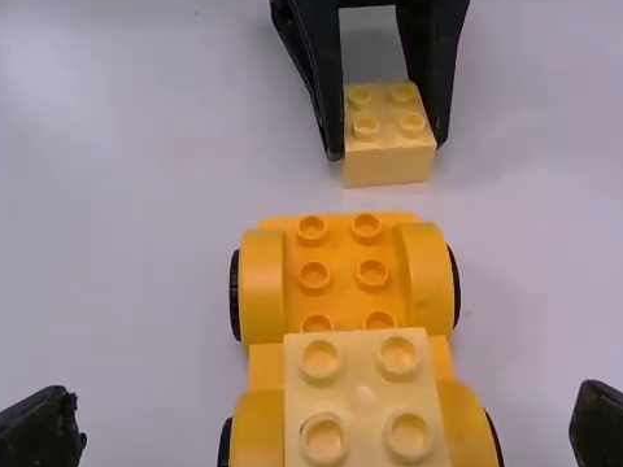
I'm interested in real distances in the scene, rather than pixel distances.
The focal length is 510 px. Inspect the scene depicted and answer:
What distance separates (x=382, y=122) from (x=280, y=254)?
7.3 cm

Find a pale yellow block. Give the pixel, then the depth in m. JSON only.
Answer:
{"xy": [365, 430], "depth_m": 0.101}

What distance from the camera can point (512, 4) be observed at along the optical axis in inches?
10.36

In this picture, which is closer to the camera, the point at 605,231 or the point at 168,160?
the point at 605,231

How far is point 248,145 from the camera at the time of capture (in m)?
0.204

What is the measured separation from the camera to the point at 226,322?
159mm

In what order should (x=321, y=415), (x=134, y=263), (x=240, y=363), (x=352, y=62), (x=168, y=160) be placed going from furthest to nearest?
(x=352, y=62), (x=168, y=160), (x=134, y=263), (x=240, y=363), (x=321, y=415)

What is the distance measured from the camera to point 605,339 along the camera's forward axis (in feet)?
0.501

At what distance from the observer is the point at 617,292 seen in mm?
162

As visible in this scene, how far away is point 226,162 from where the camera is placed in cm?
19.9

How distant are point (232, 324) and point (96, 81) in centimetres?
15.2

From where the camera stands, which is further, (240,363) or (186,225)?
(186,225)

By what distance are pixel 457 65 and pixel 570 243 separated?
103mm

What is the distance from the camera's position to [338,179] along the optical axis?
0.634 ft

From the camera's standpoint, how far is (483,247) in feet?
0.570

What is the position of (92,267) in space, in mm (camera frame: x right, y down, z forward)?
(-73, 12, 172)

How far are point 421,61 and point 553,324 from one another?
0.105 m

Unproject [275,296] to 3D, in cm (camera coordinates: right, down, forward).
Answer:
(-0.9, 1.6, 13.0)
